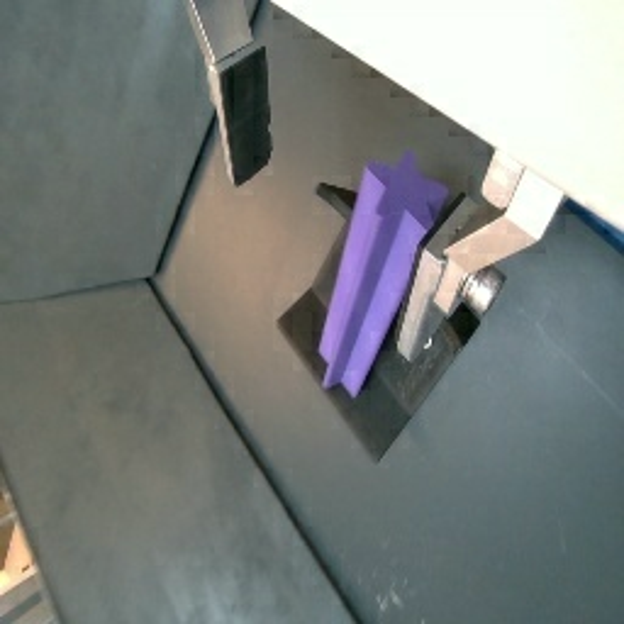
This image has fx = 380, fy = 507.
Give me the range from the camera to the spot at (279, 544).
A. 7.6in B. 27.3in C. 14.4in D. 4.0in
C
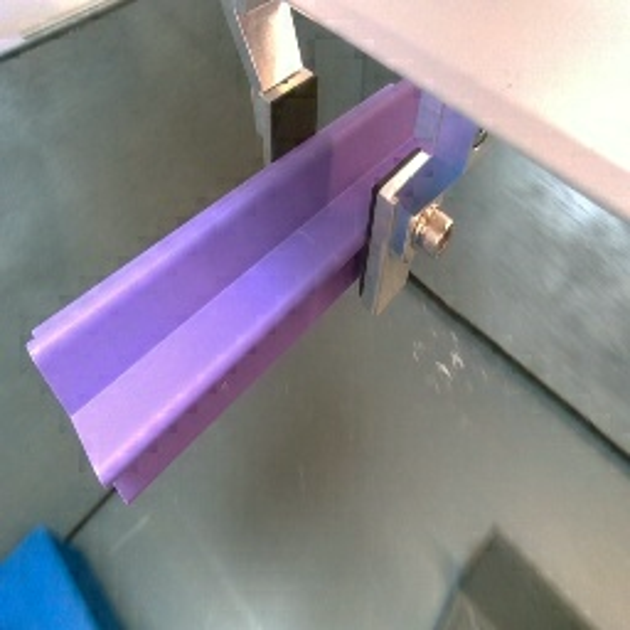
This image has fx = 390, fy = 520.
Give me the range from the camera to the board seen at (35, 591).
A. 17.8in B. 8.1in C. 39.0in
B
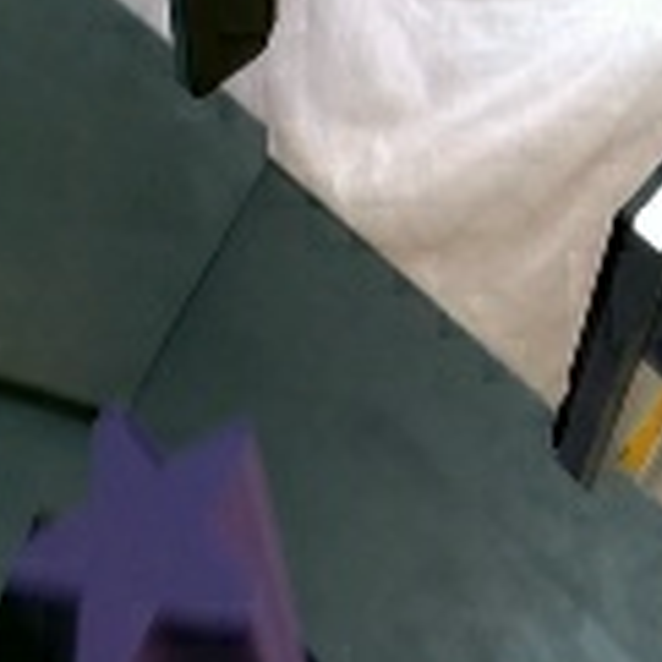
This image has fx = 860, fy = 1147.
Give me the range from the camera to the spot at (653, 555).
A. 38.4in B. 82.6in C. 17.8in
C
